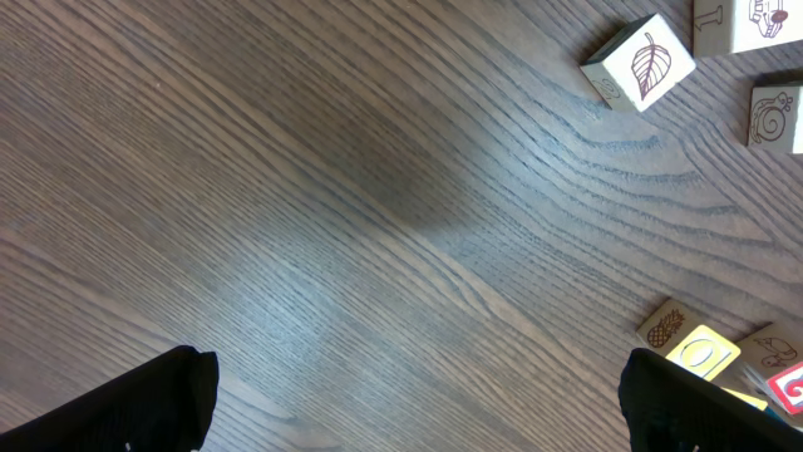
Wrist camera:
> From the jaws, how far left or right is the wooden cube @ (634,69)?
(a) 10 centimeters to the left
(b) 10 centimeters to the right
b
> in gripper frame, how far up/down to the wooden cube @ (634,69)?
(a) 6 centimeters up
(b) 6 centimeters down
a
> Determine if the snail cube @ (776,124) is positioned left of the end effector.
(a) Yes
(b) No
b
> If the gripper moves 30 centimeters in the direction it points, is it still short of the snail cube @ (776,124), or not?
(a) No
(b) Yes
a
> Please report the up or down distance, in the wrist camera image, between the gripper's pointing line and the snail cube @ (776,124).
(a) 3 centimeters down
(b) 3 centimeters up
b
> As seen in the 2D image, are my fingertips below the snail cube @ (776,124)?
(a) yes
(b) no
a
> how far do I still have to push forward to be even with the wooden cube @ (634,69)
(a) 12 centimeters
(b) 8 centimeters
a
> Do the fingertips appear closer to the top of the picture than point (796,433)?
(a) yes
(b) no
a
